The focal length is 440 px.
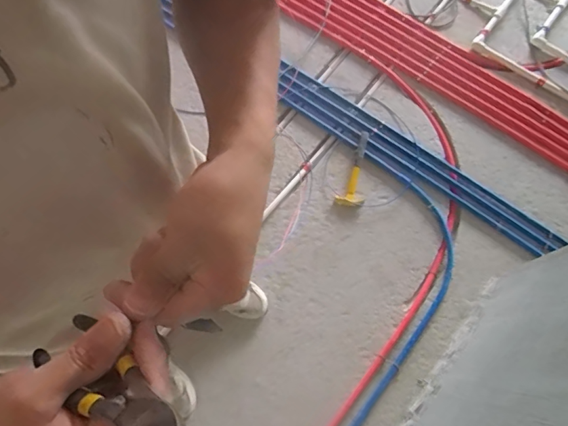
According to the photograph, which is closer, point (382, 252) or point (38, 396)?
point (38, 396)

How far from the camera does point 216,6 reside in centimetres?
36.4

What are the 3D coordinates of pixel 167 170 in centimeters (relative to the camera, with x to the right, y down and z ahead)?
(-8.4, -3.1, 32.1)

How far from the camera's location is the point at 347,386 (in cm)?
132.9

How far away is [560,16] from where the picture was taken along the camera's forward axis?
1745 millimetres

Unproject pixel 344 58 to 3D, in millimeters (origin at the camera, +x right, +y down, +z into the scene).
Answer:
(232, -600, 1711)

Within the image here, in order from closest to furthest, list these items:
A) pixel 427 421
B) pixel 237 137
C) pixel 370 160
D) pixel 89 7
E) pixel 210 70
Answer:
1. pixel 89 7
2. pixel 237 137
3. pixel 210 70
4. pixel 427 421
5. pixel 370 160

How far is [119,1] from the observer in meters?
0.234

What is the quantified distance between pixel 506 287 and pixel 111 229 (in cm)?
120.7

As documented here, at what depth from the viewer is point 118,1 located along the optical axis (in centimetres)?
23.4

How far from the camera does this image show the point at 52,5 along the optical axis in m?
0.194

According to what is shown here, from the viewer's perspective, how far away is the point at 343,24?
1.739m

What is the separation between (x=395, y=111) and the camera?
163.3cm

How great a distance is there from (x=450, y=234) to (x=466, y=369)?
1.580 ft

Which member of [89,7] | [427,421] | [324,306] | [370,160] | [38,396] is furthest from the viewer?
[370,160]

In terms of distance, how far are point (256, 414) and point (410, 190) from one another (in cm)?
88.1

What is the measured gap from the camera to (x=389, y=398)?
4.354 feet

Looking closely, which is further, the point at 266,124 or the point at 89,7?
the point at 266,124

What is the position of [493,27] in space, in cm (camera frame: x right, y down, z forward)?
(81.3, -71.9, 171.5)

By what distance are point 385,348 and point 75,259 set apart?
120.1 cm

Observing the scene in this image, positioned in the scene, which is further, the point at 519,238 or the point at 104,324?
the point at 519,238

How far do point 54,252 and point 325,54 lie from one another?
1.585 meters

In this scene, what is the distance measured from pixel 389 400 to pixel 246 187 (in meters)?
1.237
